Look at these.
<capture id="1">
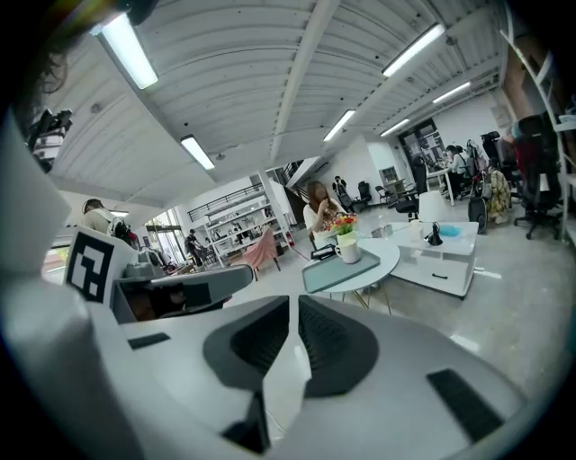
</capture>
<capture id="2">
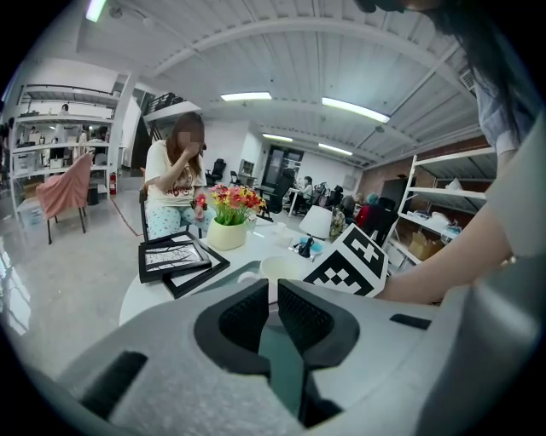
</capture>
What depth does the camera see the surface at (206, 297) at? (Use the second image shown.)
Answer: About 0.07 meters.
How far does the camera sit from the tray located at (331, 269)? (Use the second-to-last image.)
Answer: About 0.60 meters.
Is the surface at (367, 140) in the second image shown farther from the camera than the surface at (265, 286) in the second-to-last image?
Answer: Yes.
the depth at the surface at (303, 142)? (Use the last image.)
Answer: About 4.48 meters.
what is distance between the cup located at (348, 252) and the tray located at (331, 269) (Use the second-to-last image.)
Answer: About 0.11 meters.
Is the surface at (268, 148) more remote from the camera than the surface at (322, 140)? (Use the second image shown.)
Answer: Yes.
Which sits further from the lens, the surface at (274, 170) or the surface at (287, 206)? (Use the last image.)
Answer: The surface at (274, 170).
